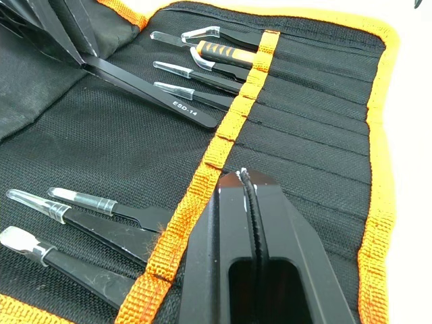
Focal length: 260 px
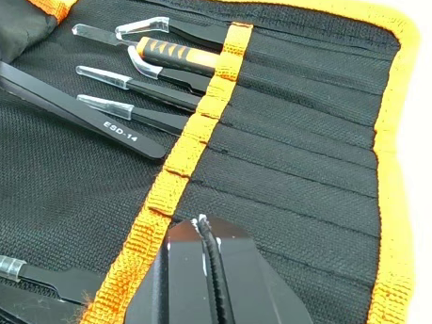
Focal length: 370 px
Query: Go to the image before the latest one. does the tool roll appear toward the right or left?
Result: Right.
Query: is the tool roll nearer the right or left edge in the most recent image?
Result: Right.
